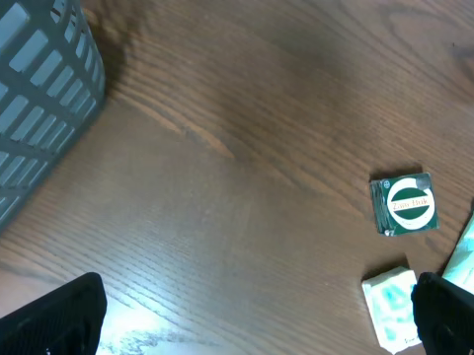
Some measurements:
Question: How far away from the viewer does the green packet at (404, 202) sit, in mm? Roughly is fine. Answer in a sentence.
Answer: I'd say 344 mm.

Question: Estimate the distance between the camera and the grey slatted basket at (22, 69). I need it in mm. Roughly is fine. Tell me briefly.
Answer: Approximately 183 mm.

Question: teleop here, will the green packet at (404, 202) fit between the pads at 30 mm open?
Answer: no

